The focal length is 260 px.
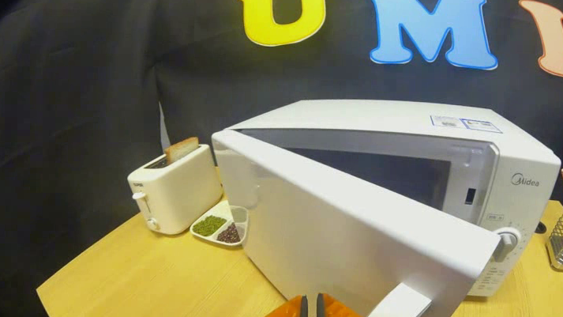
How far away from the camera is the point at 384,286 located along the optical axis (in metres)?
0.119

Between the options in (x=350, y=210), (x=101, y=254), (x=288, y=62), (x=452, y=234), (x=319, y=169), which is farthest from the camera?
(x=288, y=62)

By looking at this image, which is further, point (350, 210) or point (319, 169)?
point (319, 169)

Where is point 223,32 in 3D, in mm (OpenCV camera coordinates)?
(-213, -506, 782)

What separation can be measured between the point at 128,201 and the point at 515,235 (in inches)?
43.35

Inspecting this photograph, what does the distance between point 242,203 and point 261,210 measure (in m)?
0.060

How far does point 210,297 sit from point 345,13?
31.84 inches

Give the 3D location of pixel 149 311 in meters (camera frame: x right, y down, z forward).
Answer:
(-0.225, 0.263, 0.304)

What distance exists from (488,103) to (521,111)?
0.103m

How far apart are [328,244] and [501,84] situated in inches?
26.46

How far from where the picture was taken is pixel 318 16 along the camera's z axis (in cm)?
64.1

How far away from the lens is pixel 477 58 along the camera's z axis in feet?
1.557

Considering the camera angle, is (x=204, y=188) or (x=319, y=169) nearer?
(x=319, y=169)

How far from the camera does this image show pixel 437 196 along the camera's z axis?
9.78 inches

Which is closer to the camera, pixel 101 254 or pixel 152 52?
pixel 101 254

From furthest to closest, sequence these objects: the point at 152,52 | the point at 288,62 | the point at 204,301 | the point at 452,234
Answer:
the point at 152,52, the point at 288,62, the point at 204,301, the point at 452,234

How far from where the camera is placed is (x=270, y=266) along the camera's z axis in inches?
11.50

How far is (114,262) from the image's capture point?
444 millimetres

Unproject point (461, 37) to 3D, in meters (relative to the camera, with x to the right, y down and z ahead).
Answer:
(0.434, -0.386, 0.476)

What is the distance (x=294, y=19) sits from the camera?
674mm

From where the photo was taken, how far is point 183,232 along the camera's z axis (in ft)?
1.738

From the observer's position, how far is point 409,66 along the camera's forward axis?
1.907 feet

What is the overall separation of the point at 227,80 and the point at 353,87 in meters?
0.420
